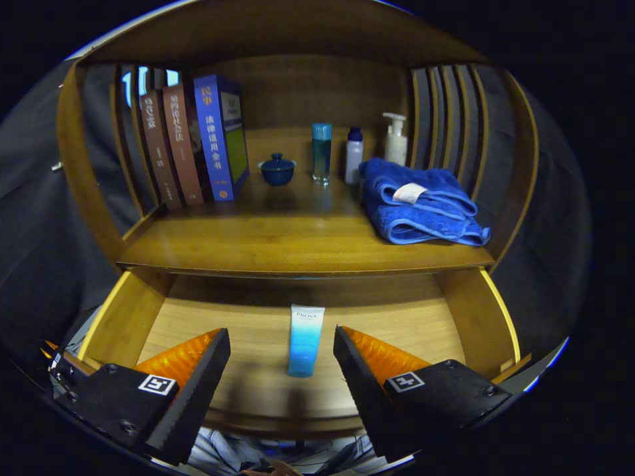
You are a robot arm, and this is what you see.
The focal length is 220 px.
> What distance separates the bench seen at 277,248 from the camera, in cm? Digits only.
24.1
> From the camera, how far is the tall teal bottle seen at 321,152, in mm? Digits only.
385
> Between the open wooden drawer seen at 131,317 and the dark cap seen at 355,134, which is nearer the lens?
open wooden drawer
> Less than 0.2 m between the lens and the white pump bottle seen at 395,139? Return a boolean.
False
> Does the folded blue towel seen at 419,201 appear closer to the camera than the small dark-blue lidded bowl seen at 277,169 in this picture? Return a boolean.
True
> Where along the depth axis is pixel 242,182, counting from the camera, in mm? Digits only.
390
